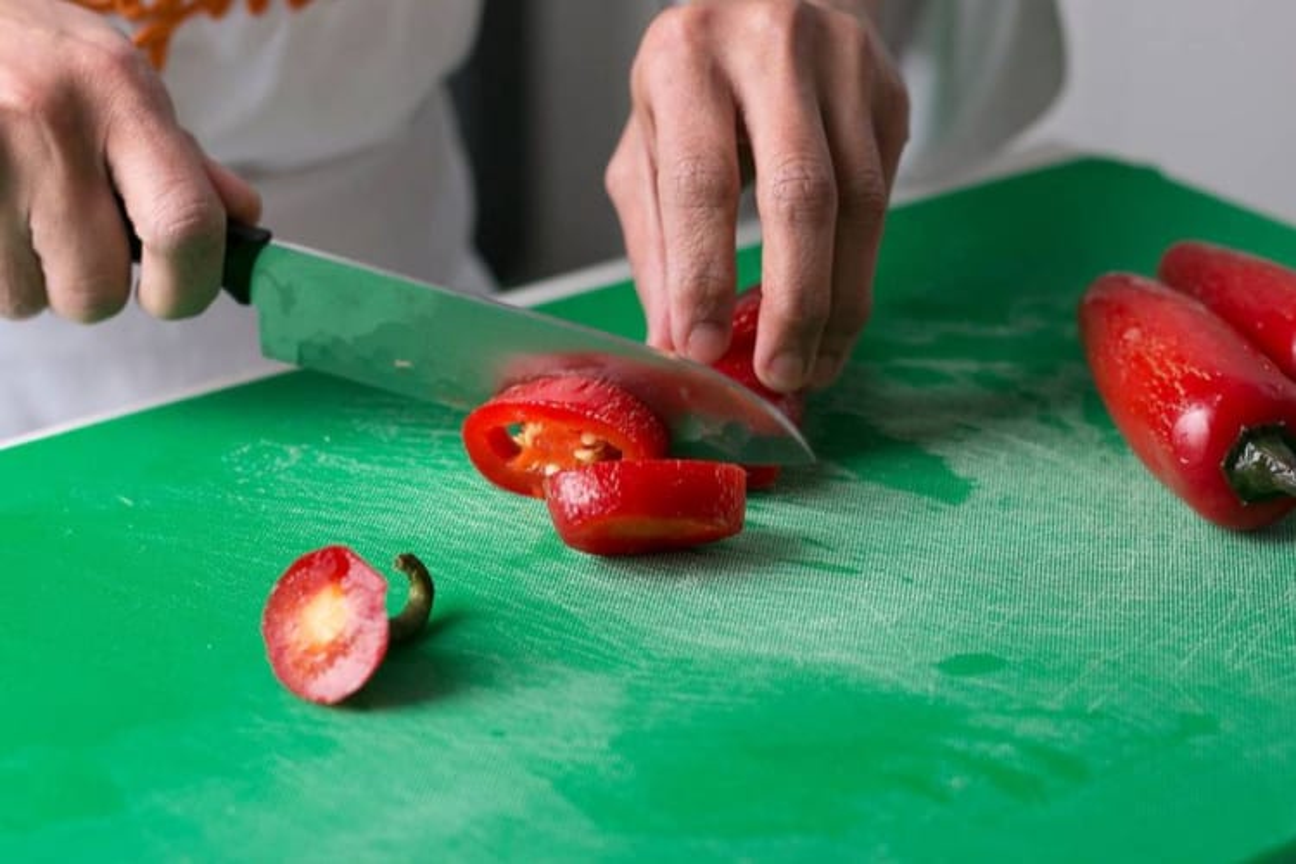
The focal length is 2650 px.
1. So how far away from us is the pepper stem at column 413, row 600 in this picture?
Around 28.3 inches
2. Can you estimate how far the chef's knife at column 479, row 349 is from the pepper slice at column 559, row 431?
Around 1.4 inches
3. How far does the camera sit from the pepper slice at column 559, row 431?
Around 30.6 inches
